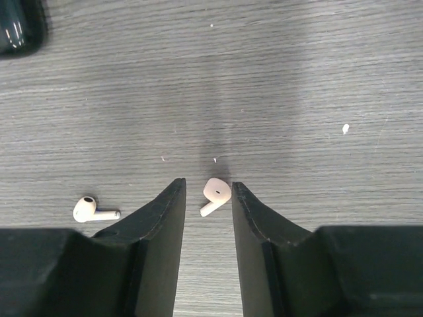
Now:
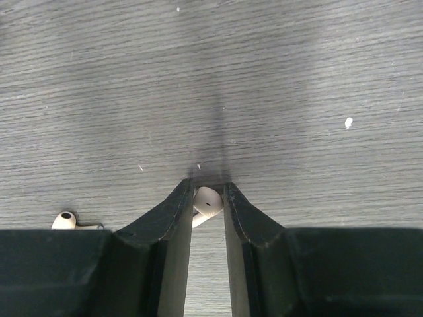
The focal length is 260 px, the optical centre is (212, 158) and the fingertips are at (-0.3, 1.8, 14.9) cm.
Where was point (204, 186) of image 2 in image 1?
[215, 178]
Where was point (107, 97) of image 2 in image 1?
[141, 94]
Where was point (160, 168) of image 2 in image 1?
[180, 160]
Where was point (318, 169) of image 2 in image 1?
[318, 168]
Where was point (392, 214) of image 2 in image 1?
[380, 212]
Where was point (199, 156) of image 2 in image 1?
[216, 150]
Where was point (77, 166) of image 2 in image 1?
[105, 154]
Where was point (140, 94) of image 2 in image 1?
[170, 93]
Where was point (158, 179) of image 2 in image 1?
[177, 170]
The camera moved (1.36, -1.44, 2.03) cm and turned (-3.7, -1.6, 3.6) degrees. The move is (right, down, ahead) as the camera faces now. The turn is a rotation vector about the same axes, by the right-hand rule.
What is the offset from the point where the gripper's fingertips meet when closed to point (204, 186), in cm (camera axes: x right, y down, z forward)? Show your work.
In image 1: (215, 178)
Lens distortion: small
With the camera's turn undone = (215, 178) rotated by (3.7, 1.6, -3.6) degrees = (223, 161)
Disparity in y = 161 - 186 = -25 px
Pixels from centre = 161 - 158 = 3 px
Depth = (focal length * move down - pixels from centre * move ahead) / disparity = (260 * (-1.44) - 3 * 2.03) / (-25) = (-374.4 - 6.09) / (-25) = -380.49 / (-25) = 15.2 cm
Right of the camera = (x - centre x) * depth / focal length = (204 - 212) * 15.2 / 260 = -0.5 cm
Down from the camera = (y - centre y) * depth / focal length = (186 - 158) * 15.2 / 260 = 1.6 cm
From the fingertips = (right, down, depth) - fingertips = (-0.5, 1.6, 15.2) - (-0.3, 1.8, 14.9) = (-0.2, -0.2, 0.3) cm
Would closing now pinch that exact spot? yes
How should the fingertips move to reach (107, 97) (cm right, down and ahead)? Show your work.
In image 1: (141, 94)
Lens distortion: small
With the camera's turn undone = (141, 94) rotated by (3.7, 1.6, -3.6) degrees = (143, 81)
Disparity in x = 143 - 107 = 36 px
Pixels from centre = 143 - 212 = -69 px
Depth = (focal length * move right - pixels from centre * move ahead) / disparity = (260 * 1.36 - (-69) * 2.03) / 36 = (353.6 - (-140.07)) / 36 = 493.67 / 36 = 13.7 cm
Right of the camera = (x - centre x) * depth / focal length = (107 - 212) * 13.7 / 260 = -5.5 cm
Down from the camera = (y - centre y) * depth / focal length = (97 - 158) * 13.7 / 260 = -3.2 cm
From the fingertips = (right, down, depth) - fingertips = (-5.5, -3.2, 13.7) - (-0.3, 1.8, 14.9) = (-5.2, -5.0, -1.2) cm
Would closing now pinch that exact spot? no
